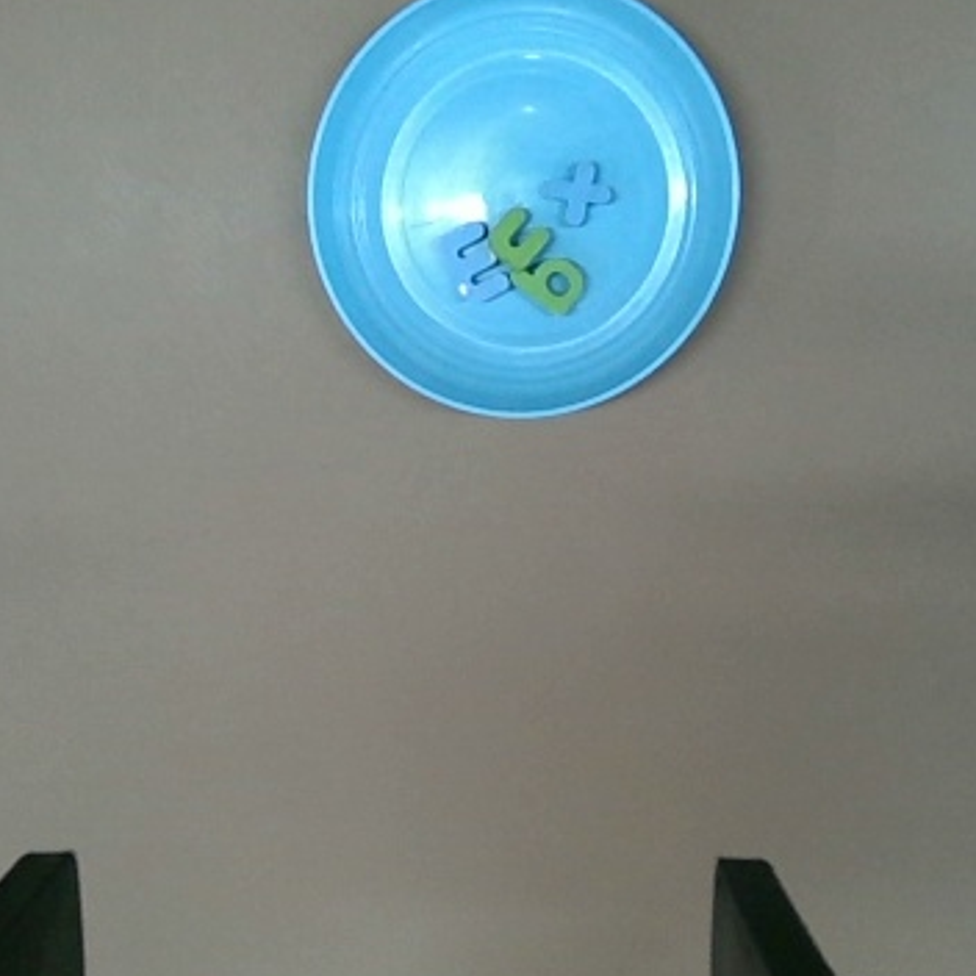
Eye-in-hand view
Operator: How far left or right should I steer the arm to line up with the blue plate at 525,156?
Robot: 0.039 meters right
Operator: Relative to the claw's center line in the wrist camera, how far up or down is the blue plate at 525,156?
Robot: 0.201 meters up
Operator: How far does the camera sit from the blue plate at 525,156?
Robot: 0.509 meters
